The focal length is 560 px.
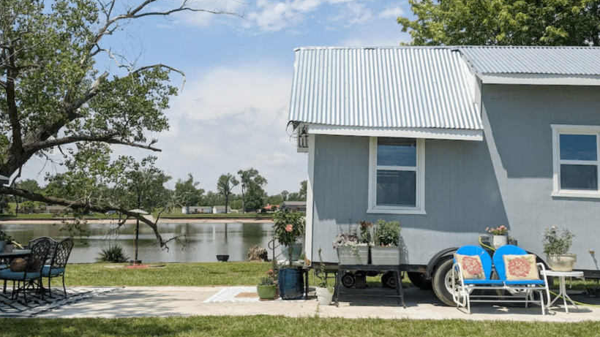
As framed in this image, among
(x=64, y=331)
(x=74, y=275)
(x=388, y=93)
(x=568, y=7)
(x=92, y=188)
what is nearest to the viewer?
(x=64, y=331)

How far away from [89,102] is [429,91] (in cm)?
1430

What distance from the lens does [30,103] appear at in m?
18.0

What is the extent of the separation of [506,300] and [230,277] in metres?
6.78

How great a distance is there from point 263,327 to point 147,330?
1324 millimetres

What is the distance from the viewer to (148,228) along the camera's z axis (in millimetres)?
51057

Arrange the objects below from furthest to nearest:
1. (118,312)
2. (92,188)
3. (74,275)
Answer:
(92,188)
(74,275)
(118,312)

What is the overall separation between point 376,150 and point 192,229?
153 ft

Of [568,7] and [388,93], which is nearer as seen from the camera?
[388,93]

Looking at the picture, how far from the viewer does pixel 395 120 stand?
833 centimetres

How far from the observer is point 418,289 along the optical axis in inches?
403

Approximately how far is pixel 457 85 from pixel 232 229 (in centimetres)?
4676

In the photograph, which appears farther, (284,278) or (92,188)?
(92,188)

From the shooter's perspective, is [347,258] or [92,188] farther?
[92,188]

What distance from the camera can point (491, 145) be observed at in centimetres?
855

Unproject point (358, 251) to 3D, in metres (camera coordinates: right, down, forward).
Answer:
(0.83, 1.19, 8.01)

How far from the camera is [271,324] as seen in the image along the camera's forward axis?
6.60 meters

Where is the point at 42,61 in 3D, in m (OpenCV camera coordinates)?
(-8.36, -3.46, 17.98)

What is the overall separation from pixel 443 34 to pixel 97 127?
11923 millimetres

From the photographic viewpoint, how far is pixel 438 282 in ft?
26.3

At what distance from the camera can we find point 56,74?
17463 millimetres

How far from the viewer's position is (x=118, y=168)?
19.5m

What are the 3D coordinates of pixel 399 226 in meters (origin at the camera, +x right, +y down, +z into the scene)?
(1.44, 0.84, 8.22)
